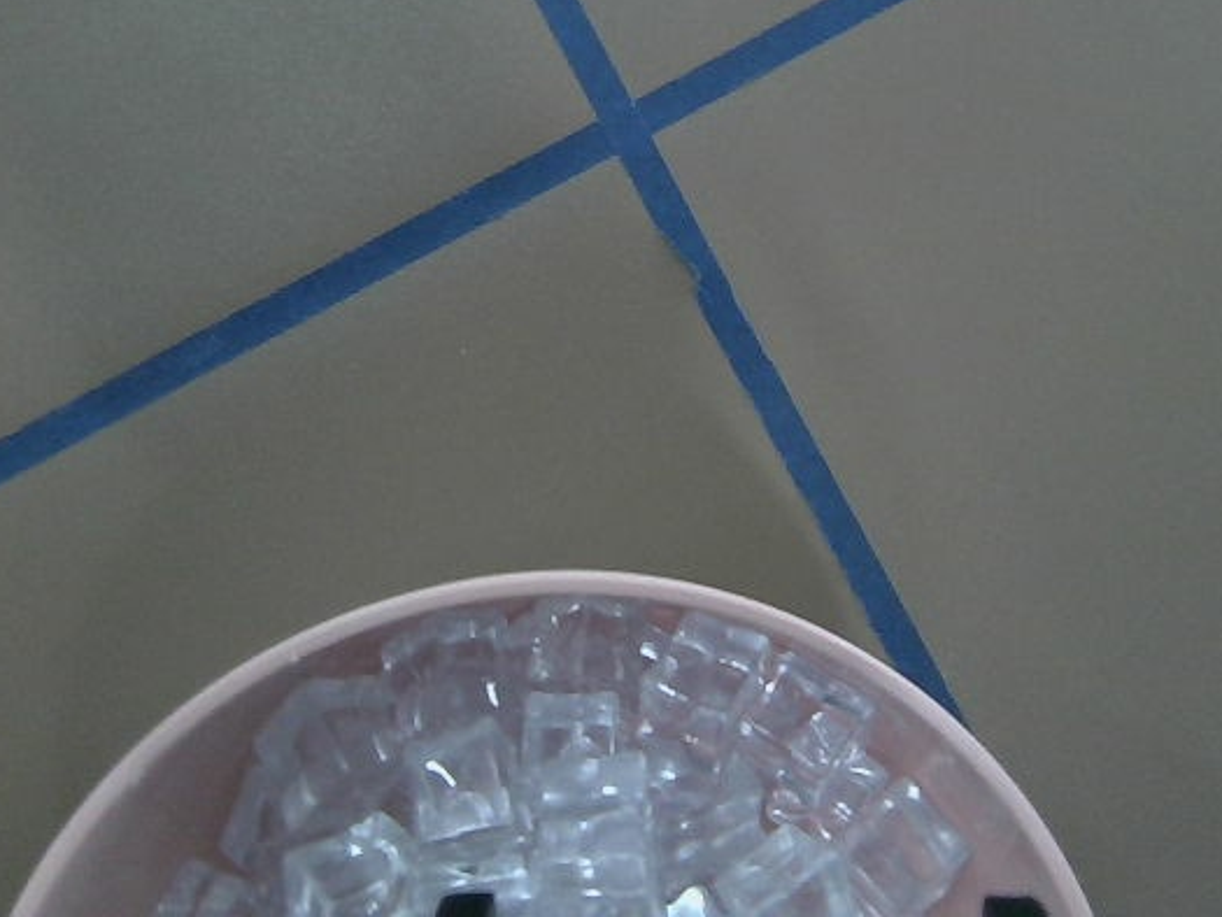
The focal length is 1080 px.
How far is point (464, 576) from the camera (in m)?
0.28
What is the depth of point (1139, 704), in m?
0.29
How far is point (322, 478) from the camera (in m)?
0.27
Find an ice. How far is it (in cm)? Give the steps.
Location: (350, 871)
Edges: (282, 864), (408, 864)
Size in the image = 408 − 282 = 126 px
True size ≈ 2.6 cm
Depth = focal length × true size / size in the image = 1080 × 2.6 / 126 = 22.3 cm
